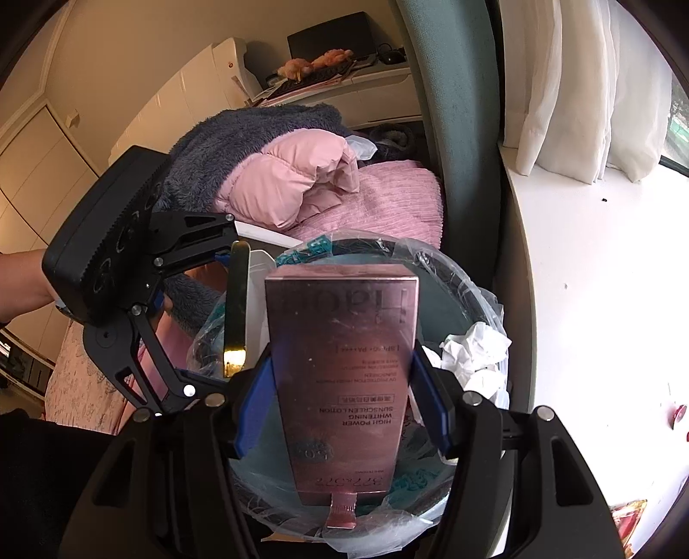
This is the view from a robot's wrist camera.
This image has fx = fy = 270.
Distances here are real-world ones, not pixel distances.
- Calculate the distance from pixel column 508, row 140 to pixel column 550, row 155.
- The distance of pixel column 508, row 140 from pixel column 550, row 155 is about 98 millimetres.
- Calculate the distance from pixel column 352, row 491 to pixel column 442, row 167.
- The distance of pixel column 352, row 491 from pixel column 442, row 167 is about 510 millimetres.
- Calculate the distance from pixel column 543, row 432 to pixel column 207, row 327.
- The distance of pixel column 543, row 432 from pixel column 207, row 327 is about 256 millimetres.
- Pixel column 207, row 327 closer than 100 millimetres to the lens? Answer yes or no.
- No
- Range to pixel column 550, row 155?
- Pixel column 550, row 155 sits 292 millimetres from the camera.
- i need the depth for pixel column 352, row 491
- Relative to the camera, pixel column 352, row 491 sits at a depth of 117 millimetres.
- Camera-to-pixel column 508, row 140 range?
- Seen from the camera, pixel column 508, row 140 lies at a depth of 366 millimetres.
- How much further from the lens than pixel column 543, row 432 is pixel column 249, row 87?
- Along the optical axis, pixel column 249, row 87 is offset behind pixel column 543, row 432 by 708 millimetres.
